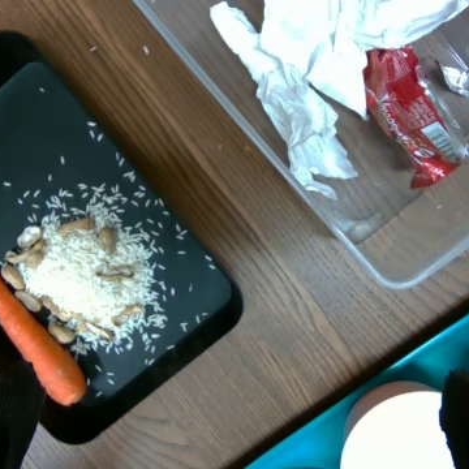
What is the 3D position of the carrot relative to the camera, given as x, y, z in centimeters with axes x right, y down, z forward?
(-14.2, 10.9, 32.6)
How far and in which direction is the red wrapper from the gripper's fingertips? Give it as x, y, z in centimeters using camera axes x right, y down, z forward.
(11.7, -12.9, 21.4)
